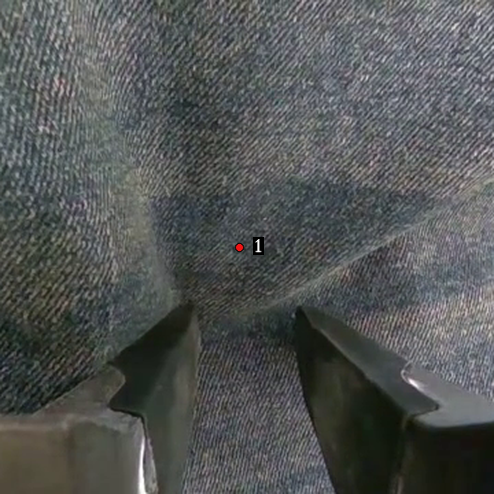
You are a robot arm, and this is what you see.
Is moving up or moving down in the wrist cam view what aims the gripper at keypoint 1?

up

